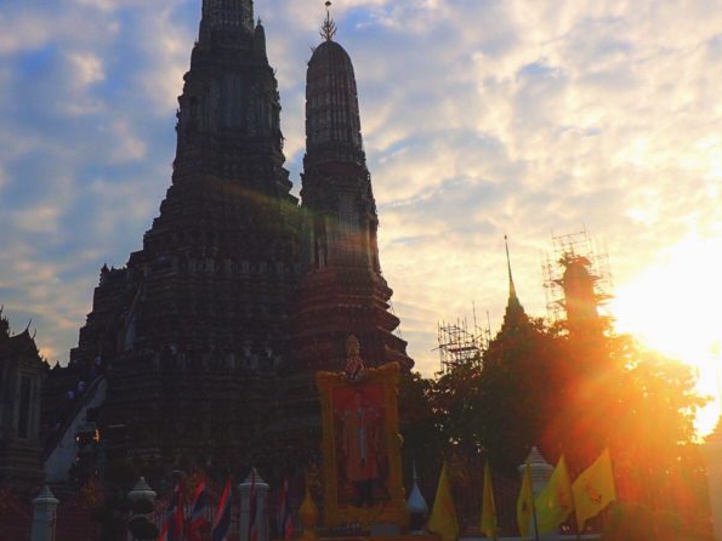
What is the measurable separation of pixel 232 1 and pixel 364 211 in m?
24.3

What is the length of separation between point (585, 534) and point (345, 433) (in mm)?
5534

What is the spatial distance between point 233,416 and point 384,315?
1126 cm

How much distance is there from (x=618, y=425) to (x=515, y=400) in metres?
3.52

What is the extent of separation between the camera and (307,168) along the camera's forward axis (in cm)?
6149

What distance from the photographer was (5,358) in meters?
47.1

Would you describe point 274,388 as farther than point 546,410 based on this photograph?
Yes

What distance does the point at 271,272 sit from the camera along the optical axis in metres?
61.7

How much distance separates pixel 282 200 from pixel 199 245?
930 centimetres

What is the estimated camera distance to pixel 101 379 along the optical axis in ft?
185

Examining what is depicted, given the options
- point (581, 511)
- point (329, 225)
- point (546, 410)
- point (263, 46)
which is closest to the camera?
point (581, 511)

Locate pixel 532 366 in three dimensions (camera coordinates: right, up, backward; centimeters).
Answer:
(573, -324, -3012)

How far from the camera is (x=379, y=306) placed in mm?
54918

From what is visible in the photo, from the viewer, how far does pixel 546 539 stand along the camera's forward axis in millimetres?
17419

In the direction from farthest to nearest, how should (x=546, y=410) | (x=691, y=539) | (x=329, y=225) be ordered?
(x=329, y=225), (x=546, y=410), (x=691, y=539)

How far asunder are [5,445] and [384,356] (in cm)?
2219

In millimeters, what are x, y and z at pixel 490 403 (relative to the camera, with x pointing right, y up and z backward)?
(4453, -4603, -30860)

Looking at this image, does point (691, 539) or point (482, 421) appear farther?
point (482, 421)

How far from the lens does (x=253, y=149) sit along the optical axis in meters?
67.0

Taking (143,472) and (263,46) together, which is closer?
(143,472)

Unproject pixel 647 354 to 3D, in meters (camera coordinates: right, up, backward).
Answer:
(10.39, -3.05, -32.99)

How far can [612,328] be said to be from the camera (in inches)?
1298

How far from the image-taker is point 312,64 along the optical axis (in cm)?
6499
